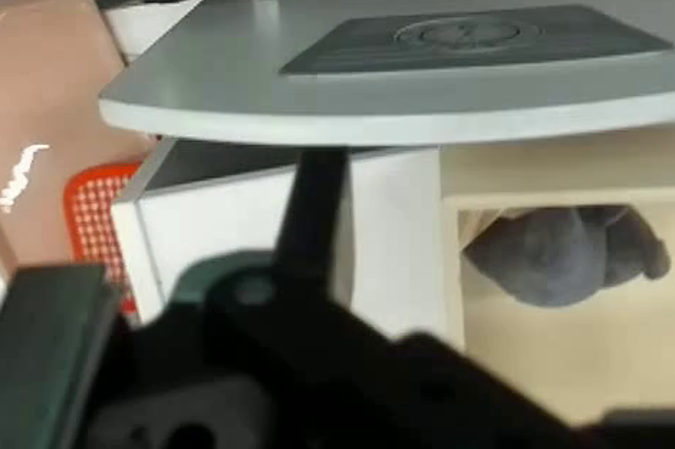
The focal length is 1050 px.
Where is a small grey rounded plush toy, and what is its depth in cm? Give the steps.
Pixel: (560, 253)
Edge pixels: (484, 275), (654, 232)
Size in the image = √((654 − 484)² + (275 − 232)²) = 175 px
True size ≈ 5.6 cm
Depth = focal length × true size / size in the image = 1050 × 5.6 / 175 = 33.6 cm
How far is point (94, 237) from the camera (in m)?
0.767
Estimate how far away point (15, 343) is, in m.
0.104
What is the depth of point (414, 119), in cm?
30.7
